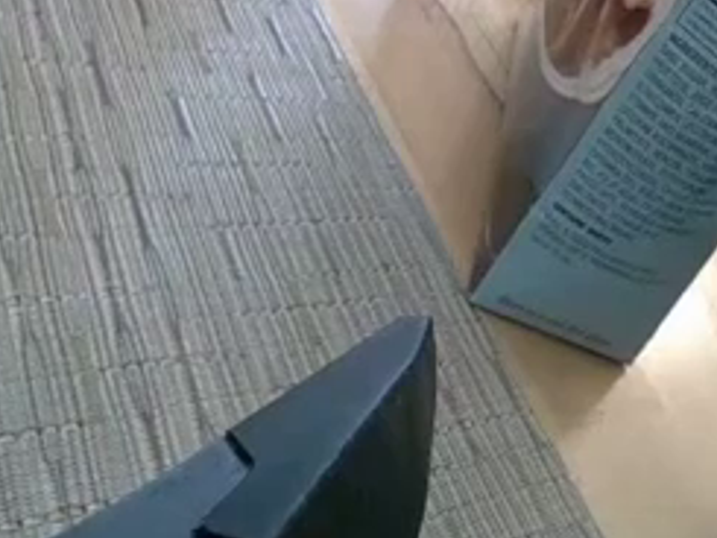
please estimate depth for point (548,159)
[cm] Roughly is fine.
The depth of point (548,159) is 26 cm.
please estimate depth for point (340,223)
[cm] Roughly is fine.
The depth of point (340,223) is 29 cm.
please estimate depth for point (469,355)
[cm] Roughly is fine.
The depth of point (469,355) is 27 cm.
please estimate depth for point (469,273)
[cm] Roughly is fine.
The depth of point (469,273) is 29 cm.
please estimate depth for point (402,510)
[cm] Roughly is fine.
The depth of point (402,510) is 9 cm.
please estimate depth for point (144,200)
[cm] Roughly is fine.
The depth of point (144,200) is 27 cm.
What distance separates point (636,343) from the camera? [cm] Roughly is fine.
The camera sees point (636,343) at a depth of 28 cm.
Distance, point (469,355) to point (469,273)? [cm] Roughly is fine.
From point (469,355) to point (469,273) it is 3 cm.
